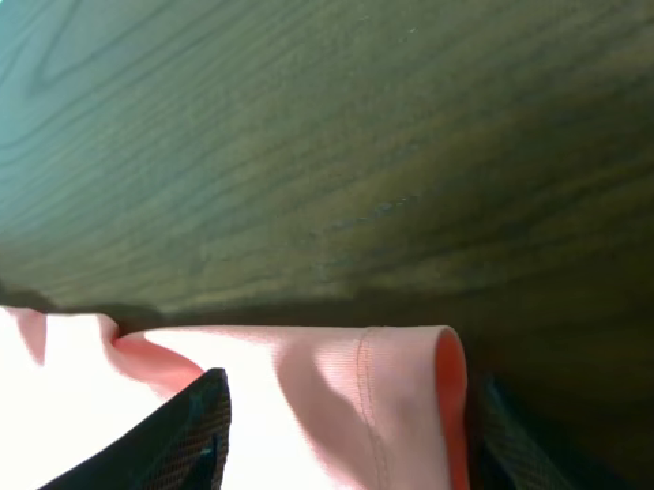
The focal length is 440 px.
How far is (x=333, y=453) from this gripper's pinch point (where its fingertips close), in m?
0.012

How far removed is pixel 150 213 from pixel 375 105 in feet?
0.366

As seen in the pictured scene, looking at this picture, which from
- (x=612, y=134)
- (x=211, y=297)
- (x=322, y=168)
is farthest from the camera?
(x=211, y=297)

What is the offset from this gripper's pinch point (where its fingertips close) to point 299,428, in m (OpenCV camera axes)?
(-0.011, 0.008, 0.007)

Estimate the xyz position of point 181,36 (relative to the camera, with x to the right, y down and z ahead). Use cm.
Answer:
(-6.1, -8.8, 18.7)

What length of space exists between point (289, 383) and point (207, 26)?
144 millimetres

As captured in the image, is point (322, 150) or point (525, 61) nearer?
point (525, 61)

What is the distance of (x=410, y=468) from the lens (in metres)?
0.087

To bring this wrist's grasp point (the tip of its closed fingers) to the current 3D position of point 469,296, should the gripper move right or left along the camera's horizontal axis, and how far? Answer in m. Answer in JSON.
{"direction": "right", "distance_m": 0.028}

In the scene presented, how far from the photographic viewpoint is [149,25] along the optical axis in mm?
205

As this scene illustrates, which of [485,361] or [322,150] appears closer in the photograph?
[485,361]

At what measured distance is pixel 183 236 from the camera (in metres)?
0.172

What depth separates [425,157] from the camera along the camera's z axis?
0.366 ft

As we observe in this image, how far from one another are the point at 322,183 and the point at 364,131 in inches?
0.77

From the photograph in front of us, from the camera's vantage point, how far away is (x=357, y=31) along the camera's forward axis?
0.129 meters

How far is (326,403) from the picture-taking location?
0.099m

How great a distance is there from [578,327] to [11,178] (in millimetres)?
333

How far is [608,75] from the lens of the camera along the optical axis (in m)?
0.087

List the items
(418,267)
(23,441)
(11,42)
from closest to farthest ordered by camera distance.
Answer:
(418,267), (23,441), (11,42)

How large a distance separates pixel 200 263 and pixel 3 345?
0.131 meters

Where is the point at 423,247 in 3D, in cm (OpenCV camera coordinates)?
(2.4, 0.1, 11.0)

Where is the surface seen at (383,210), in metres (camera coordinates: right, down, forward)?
(0.015, -0.009, 0.118)

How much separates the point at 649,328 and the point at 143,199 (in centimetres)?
18.2

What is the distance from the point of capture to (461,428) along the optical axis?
8.9 cm

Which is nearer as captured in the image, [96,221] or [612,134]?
[612,134]

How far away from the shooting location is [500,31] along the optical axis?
102mm

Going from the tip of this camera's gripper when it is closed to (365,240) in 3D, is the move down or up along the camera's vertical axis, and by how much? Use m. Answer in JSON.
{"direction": "up", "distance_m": 0.036}
